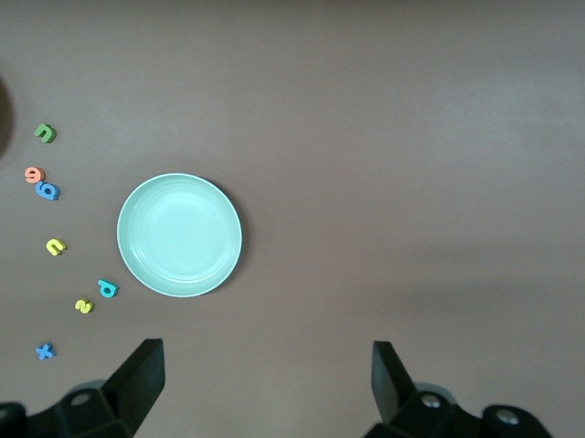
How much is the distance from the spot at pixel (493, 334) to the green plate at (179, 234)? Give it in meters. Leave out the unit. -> 0.547
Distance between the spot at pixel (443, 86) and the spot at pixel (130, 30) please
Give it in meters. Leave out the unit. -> 0.487
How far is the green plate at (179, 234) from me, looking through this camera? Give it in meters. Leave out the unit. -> 0.575
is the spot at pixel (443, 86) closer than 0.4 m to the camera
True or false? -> False
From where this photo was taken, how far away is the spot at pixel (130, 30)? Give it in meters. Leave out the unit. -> 0.537
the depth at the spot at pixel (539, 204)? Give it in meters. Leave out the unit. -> 0.558
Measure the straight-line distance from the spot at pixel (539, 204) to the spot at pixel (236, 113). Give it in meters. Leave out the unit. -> 0.501
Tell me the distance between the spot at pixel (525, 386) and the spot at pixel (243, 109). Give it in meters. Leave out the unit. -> 0.659
